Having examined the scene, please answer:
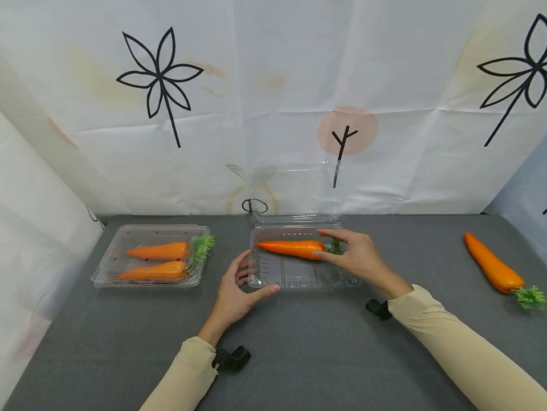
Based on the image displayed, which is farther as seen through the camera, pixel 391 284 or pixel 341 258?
pixel 341 258

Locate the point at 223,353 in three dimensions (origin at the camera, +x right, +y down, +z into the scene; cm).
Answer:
(-8.2, 26.4, 42.7)

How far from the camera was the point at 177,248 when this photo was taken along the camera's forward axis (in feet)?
1.901

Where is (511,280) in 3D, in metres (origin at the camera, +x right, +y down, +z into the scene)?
(0.444, 0.156, 0.534)

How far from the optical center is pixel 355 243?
18.66 inches

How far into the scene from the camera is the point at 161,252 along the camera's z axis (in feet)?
1.901

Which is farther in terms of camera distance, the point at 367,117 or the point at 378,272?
the point at 367,117

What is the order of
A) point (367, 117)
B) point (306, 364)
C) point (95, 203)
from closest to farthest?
point (306, 364)
point (367, 117)
point (95, 203)

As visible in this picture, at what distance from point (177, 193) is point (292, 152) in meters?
0.304

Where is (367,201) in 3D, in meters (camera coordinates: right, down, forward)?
(0.226, -0.010, 0.662)

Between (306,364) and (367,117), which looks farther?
(367,117)

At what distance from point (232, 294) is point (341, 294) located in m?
0.222

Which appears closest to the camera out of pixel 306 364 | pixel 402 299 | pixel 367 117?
pixel 402 299

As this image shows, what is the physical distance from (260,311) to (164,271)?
0.715ft

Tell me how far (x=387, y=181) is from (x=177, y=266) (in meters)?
0.506

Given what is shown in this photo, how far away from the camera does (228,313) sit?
446 mm

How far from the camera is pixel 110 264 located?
1.761 feet

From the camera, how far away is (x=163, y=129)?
19.50 inches

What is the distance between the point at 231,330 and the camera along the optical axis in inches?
19.51

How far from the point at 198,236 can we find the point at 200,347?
23.2cm

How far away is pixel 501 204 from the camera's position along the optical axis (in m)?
0.694

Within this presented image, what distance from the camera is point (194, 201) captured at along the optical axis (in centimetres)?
67.5

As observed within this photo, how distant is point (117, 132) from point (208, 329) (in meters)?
0.421
